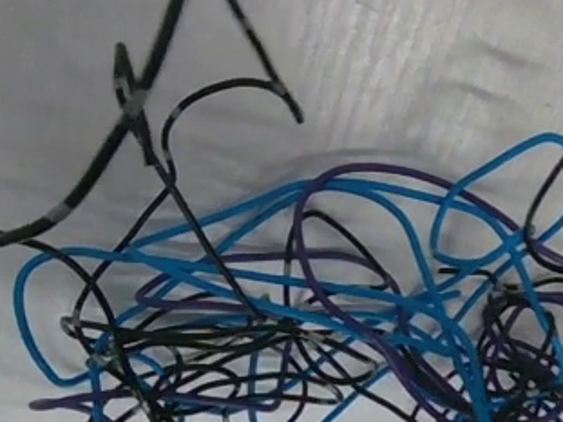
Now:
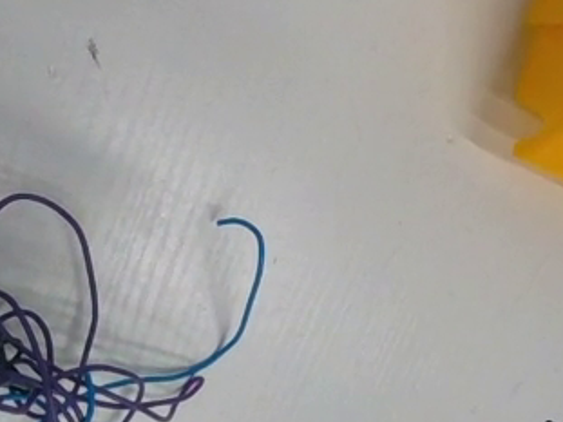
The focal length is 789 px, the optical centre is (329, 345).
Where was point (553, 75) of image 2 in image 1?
out of view
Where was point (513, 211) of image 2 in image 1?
out of view
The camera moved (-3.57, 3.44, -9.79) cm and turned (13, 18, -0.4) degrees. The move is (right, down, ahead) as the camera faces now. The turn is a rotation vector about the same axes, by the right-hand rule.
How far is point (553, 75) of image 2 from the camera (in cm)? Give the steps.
In image 1: out of view, so can't triangulate
Estimated depth: about 28.1 cm
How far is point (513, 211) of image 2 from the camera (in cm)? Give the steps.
In image 1: out of view, so can't triangulate
Estimated depth: about 31.8 cm
